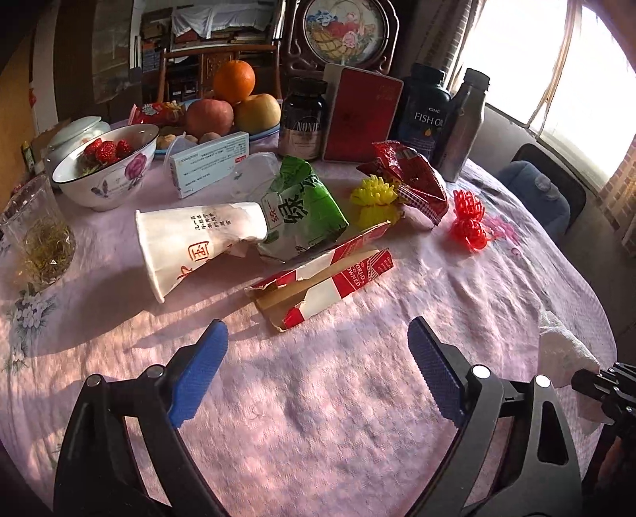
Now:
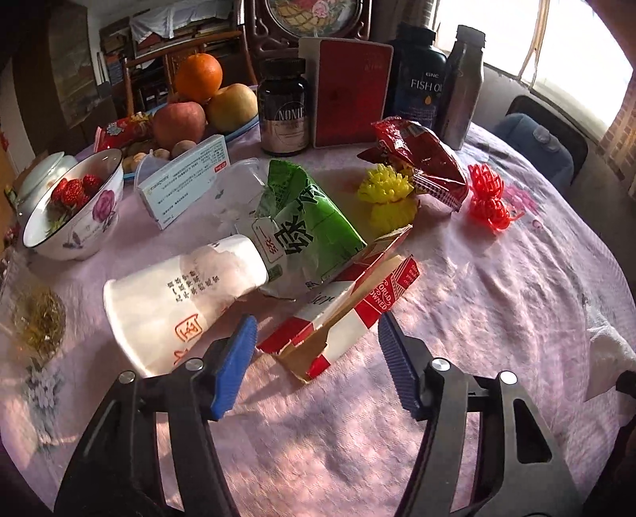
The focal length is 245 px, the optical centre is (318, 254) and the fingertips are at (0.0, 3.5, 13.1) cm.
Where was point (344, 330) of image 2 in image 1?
[321, 293]
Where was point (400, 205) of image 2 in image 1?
[385, 209]
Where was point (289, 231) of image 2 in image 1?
[290, 206]
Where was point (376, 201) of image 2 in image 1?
[366, 203]
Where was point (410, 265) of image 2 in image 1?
[385, 256]
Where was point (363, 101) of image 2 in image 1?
[370, 125]
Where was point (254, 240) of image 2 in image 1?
[261, 207]
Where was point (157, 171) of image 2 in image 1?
[188, 149]
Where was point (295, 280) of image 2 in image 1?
[287, 245]
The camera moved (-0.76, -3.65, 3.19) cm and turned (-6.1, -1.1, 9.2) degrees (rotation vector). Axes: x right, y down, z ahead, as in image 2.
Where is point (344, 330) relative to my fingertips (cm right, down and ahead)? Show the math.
Match in image 1: (321, 293)
Lens distortion: small
Without the rotation = (321, 293) rotated by (6.1, 1.1, -9.2) degrees = (330, 265)
Shift in y = 265 − 330 = -65 px
Pixels from centre = 265 − 254 = 11 px
Depth = (focal length × move down − pixels from centre × move ahead) ÷ shift = (245 × (-3.65) − 11 × 3.19) ÷ (-65) = (-894.25 − 35.09) ÷ (-65) = -929.34 ÷ (-65) = 14.3 cm
Right of the camera ≈ 1.6 cm
Down from the camera ≈ 4.6 cm
From the fingertips = (right, down, depth) − fingertips = (1.6, 4.6, 14.3) − (0.0, 3.5, 13.1) = (1.6, 1.1, 1.2) cm
Is that point where the fingertips would close? maybe
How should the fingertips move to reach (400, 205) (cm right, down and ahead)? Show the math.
Match in image 1: (385, 209)
Lens distortion: small
Without the rotation = (385, 209) rotated by (6.1, 1.1, -9.2) degrees = (382, 170)
Shift in y = 170 − 205 = -35 px
Pixels from centre = 170 − 254 = -84 px
Depth = (focal length × move down − pixels from centre × move ahead) ÷ shift = (245 × (-3.65) − (-84) × 3.19) ÷ (-35) = (-894.25 − (-267.96)) ÷ (-35) = -626.29 ÷ (-35) = 17.9 cm
Right of the camera ≈ 6.3 cm
Down from the camera ≈ -3.8 cm
From the fingertips = (right, down, depth) − fingertips = (6.3, -3.8, 17.9) − (0.0, 3.5, 13.1) = (6.3, -7.3, 4.8) cm
Is that point where the fingertips would close? no
